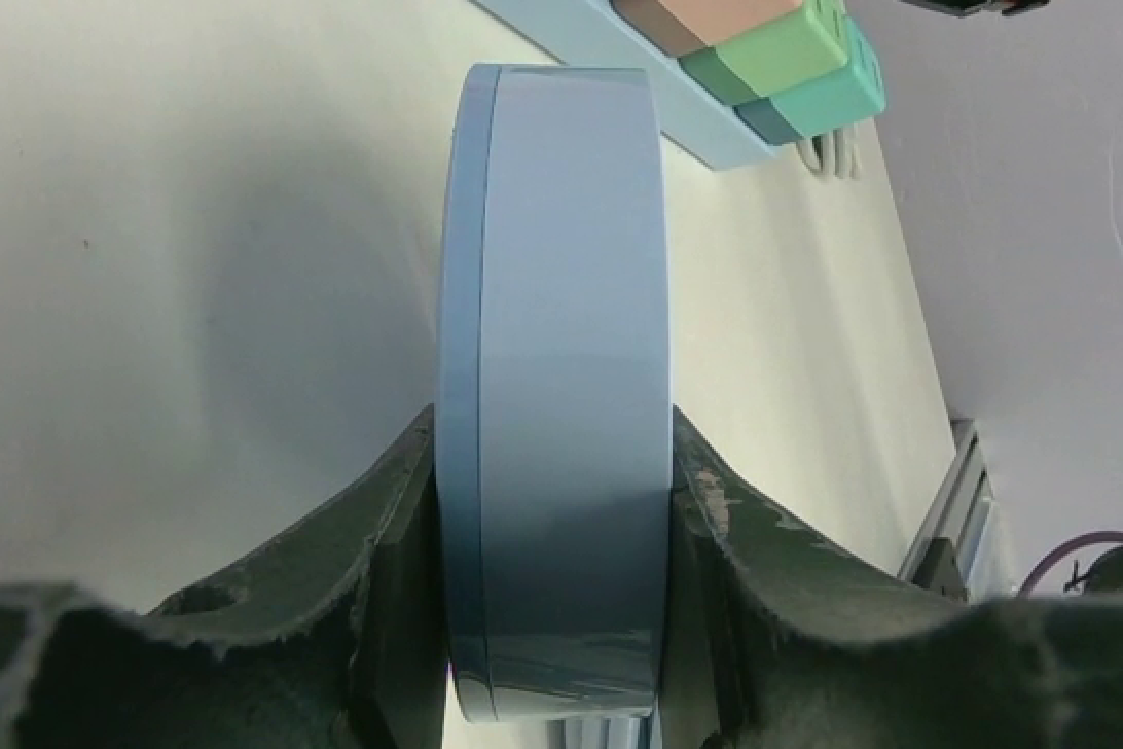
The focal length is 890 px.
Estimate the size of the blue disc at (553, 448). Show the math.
Real size ≈ 8.9 cm
Edges: (553, 68), (553, 717)
Size in the image = 717 − 68 = 649 px
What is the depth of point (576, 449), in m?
0.10
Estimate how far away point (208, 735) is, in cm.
5.1
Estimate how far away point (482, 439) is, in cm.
10.3
